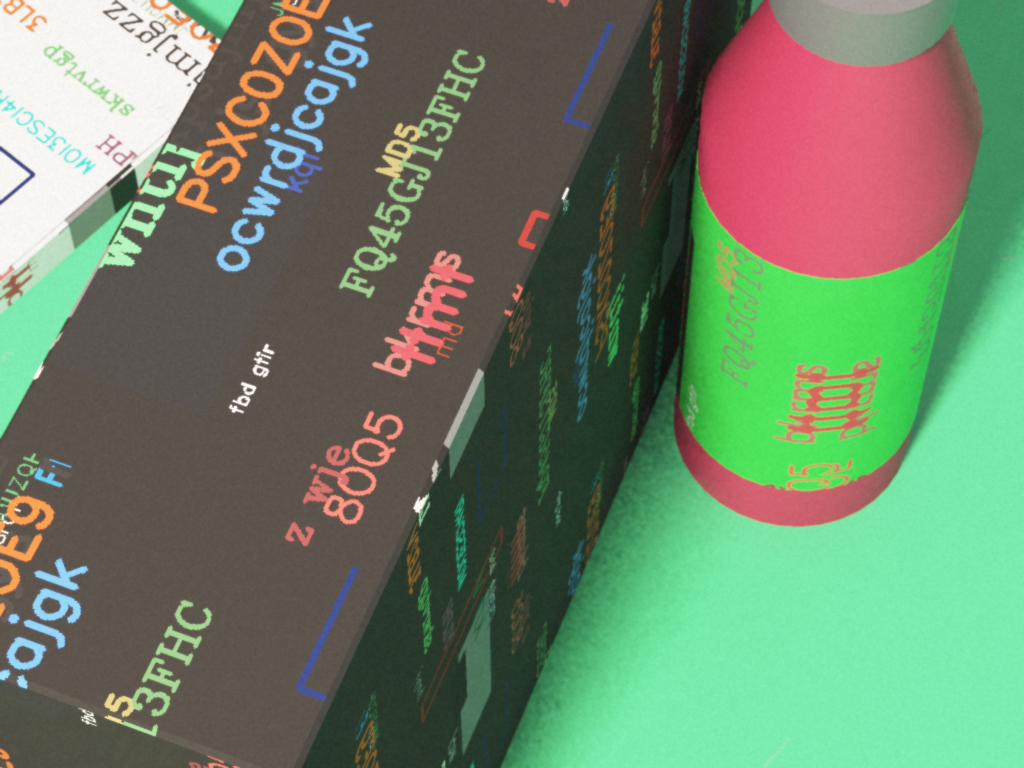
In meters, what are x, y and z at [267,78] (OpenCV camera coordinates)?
(-0.036, -0.045, 0.422)

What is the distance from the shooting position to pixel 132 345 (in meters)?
0.398

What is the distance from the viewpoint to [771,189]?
0.463m

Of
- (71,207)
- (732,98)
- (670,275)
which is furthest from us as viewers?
(71,207)

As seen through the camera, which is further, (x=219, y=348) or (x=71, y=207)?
(x=71, y=207)

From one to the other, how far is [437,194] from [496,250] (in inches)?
0.51

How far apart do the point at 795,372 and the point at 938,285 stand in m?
0.030

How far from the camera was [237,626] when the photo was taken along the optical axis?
376mm

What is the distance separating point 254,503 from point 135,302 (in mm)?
37

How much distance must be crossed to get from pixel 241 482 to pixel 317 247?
0.039 meters

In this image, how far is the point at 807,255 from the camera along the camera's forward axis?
471mm

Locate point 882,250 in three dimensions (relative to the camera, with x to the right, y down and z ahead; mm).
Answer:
(61, -22, 470)

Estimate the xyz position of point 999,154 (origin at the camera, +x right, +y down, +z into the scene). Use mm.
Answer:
(103, -48, 598)

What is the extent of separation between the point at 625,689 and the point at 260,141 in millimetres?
163

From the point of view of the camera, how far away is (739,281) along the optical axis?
0.489 metres

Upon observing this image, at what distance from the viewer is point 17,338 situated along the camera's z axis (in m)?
0.576

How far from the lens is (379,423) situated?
392 millimetres

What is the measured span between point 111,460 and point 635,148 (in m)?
0.110

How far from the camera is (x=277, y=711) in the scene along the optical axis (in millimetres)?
370

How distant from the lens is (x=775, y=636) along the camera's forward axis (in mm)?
541

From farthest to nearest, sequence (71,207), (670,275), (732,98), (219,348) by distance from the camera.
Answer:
(71,207), (670,275), (732,98), (219,348)

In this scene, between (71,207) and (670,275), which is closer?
(670,275)
